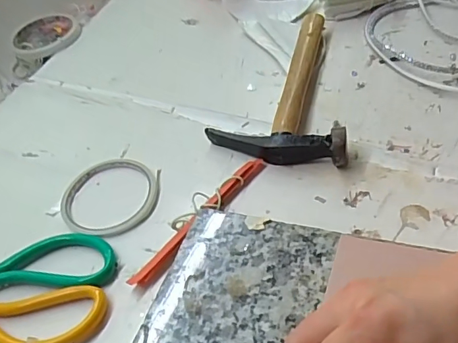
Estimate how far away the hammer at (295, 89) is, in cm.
48.9
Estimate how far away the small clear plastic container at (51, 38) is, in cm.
60.5
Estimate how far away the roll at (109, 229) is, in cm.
41.9
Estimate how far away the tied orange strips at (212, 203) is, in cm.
39.6
